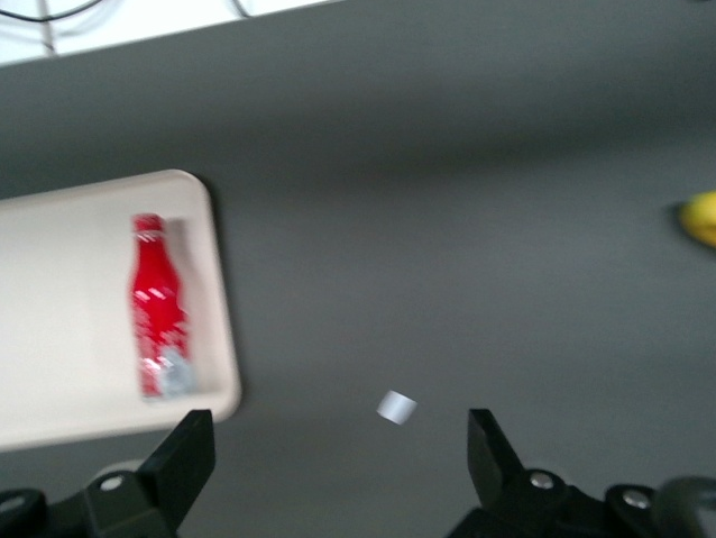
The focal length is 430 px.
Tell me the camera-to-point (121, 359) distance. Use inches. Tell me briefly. Seen from the camera, point (121, 359) lies at a depth of 19 inches.
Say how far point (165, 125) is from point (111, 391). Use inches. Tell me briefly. distance from point (165, 125) to point (111, 391) is roughly 12 inches
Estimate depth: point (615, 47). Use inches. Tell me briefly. Measured from the camera, point (615, 47) is 17 inches away.
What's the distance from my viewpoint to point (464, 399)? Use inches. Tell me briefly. The camera is separated from point (464, 399) by 18 inches.
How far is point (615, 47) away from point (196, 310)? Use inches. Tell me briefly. The vector from point (615, 47) to point (196, 310) has a length of 21 inches.
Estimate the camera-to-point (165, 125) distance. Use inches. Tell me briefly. Seen from the camera, point (165, 125) lies at a depth of 19 inches.
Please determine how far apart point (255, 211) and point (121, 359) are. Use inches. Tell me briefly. The actual distance between point (255, 211) and point (121, 359) is close to 9 inches.
